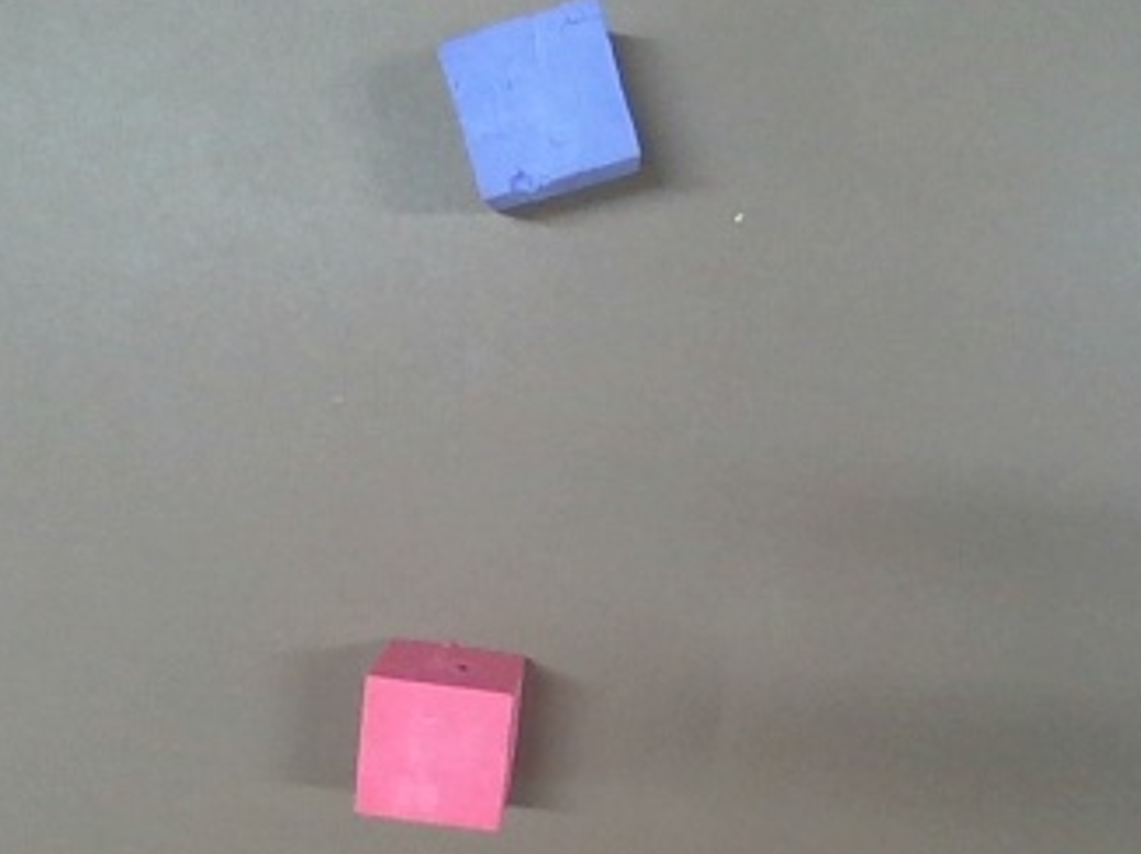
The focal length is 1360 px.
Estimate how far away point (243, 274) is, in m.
0.56
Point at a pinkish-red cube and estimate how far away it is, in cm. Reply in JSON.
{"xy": [442, 708], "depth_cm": 54.0}
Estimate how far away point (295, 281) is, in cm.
56.5
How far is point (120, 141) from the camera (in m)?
0.56
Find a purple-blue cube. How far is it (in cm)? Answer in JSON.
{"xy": [533, 82], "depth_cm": 49.2}
